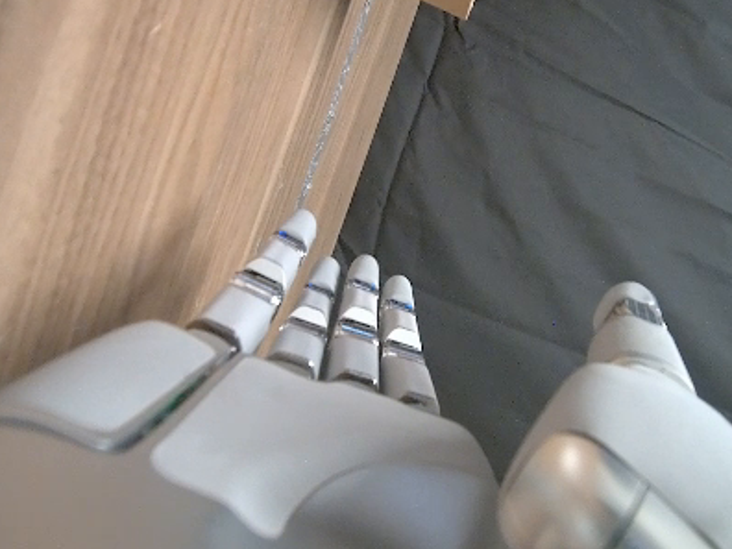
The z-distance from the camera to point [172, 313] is 218 millimetres.
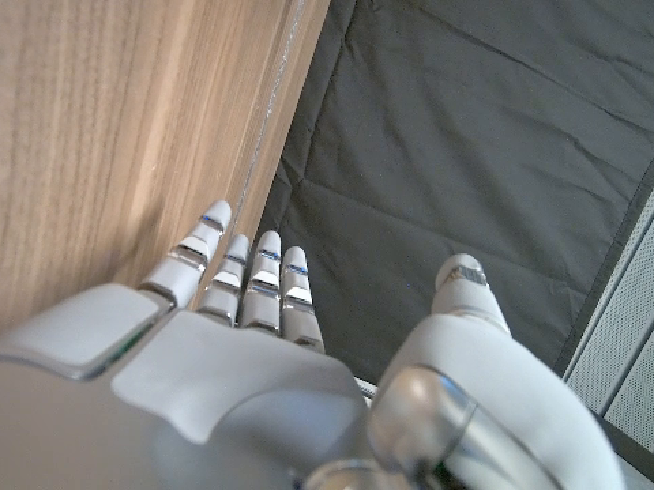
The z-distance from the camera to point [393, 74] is 669 millimetres.
